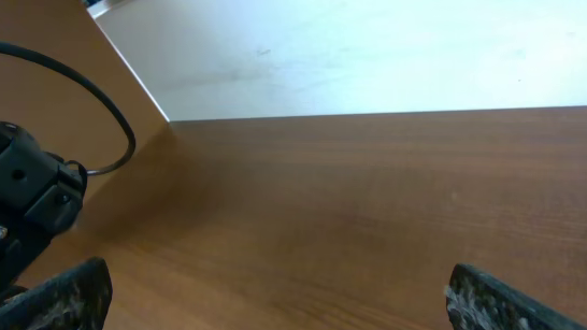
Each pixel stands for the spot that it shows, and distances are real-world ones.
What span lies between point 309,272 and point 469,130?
34.3cm

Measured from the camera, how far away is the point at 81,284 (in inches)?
3.16

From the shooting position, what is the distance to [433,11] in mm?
519

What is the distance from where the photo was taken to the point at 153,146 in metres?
1.043

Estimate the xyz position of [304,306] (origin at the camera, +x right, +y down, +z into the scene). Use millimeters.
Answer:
(14, 184, 459)

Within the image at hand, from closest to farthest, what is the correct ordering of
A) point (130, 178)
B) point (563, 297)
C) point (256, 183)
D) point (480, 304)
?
point (480, 304) → point (563, 297) → point (256, 183) → point (130, 178)

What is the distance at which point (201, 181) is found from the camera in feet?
2.591

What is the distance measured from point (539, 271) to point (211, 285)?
17.02 inches

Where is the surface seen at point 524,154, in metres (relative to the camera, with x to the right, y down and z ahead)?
(0.323, -0.015, 0.497)

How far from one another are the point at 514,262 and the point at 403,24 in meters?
0.376

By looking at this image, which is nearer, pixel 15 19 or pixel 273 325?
pixel 273 325

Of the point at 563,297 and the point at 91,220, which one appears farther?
the point at 91,220

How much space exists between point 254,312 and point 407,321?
0.203 meters

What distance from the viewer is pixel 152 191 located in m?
0.844

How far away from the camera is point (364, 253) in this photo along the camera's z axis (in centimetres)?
48.3

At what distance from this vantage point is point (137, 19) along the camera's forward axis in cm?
85.6

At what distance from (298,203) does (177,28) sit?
0.523 m

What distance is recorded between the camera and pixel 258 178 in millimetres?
708

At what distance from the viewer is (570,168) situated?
0.454m

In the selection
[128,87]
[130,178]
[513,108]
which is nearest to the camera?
[513,108]

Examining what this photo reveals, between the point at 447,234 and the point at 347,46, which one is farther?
the point at 347,46

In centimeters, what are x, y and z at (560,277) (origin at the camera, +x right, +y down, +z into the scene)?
(27.5, 11.6, 36.9)

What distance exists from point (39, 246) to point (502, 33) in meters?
0.585
